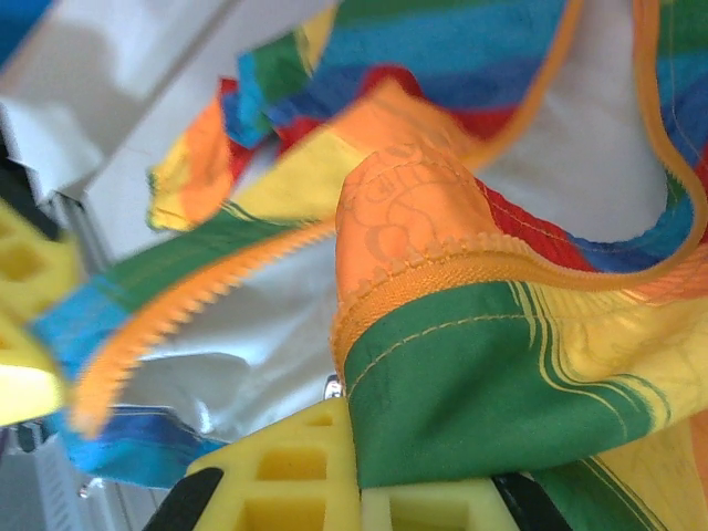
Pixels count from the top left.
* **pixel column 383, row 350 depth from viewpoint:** 6.9 cm.
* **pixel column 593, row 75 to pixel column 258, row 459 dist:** 30.1 cm.
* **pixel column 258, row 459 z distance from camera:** 6.7 cm.
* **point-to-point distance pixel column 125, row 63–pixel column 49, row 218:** 59.6 cm.
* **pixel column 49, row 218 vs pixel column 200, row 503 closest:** Pixel column 200, row 503.
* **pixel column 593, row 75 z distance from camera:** 26.9 cm.
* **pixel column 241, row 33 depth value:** 53.5 cm.
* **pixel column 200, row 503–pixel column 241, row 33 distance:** 58.8 cm.
